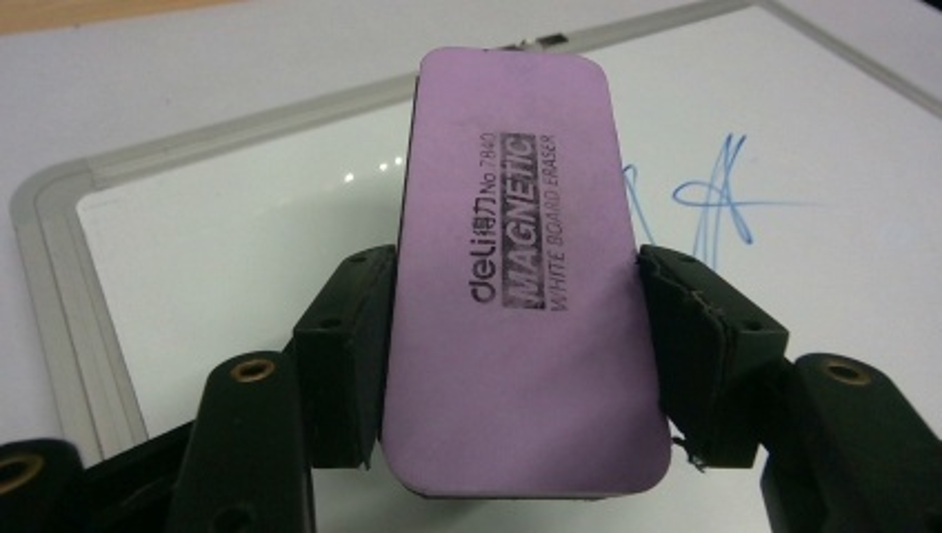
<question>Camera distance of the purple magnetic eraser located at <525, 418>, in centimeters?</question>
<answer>8.2</answer>
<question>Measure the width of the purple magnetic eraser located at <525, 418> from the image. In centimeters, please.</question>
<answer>4.7</answer>
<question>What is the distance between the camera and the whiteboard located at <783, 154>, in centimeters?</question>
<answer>24.7</answer>
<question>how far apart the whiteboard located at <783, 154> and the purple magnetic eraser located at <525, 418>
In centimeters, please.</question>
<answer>24.0</answer>
